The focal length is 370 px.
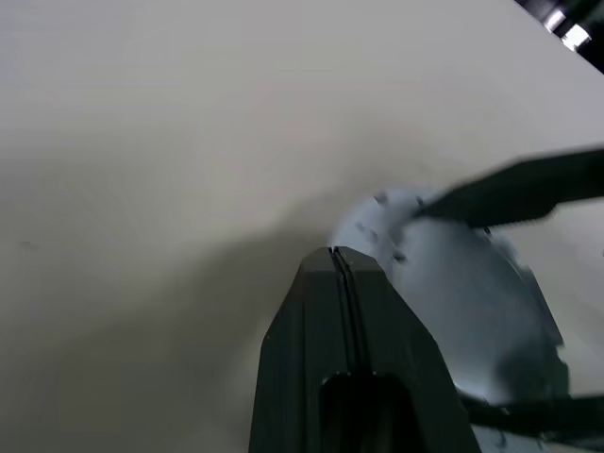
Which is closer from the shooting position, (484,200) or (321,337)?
(321,337)

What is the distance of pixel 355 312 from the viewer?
66 mm

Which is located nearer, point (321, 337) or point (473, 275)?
point (321, 337)

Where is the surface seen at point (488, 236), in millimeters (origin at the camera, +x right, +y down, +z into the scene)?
(67, 3, 134)

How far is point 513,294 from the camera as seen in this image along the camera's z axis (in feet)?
0.408

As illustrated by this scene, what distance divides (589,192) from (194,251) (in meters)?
0.136

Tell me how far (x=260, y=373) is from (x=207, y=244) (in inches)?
3.20

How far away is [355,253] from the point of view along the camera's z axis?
94 millimetres

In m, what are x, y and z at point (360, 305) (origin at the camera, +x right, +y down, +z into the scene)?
(0.010, 0.014, 0.067)

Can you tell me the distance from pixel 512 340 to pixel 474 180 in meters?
0.055

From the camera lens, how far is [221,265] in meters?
0.133

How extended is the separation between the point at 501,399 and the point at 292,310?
3.24 inches

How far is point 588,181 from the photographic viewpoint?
4.73 inches

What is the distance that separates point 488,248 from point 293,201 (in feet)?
0.258

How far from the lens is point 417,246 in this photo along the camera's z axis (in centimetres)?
11.9

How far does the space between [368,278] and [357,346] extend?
0.017 m

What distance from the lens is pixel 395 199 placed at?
129 millimetres

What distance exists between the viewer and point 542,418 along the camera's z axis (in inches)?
4.05

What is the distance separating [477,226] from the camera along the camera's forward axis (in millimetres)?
133

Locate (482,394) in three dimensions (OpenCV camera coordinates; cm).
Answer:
(5.4, 4.9, 10.9)

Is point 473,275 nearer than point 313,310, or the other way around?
point 313,310
